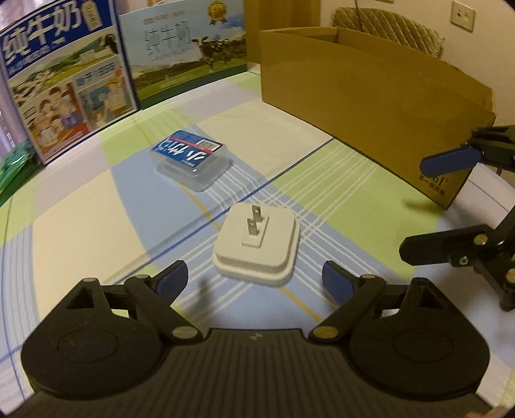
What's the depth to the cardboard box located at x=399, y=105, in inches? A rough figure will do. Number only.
8

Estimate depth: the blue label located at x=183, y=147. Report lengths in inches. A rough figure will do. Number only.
10

